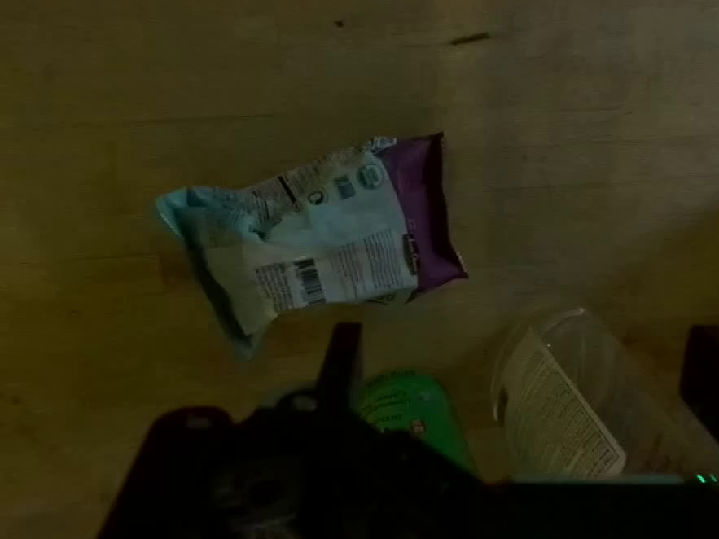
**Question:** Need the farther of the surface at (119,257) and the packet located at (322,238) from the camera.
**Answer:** the surface at (119,257)

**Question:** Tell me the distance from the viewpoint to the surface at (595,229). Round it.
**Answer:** approx. 13 inches

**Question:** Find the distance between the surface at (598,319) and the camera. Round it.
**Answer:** approx. 14 inches

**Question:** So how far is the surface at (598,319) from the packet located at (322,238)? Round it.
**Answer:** approx. 7 inches

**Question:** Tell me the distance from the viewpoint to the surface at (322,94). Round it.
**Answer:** approx. 12 inches

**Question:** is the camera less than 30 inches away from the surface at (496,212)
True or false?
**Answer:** true

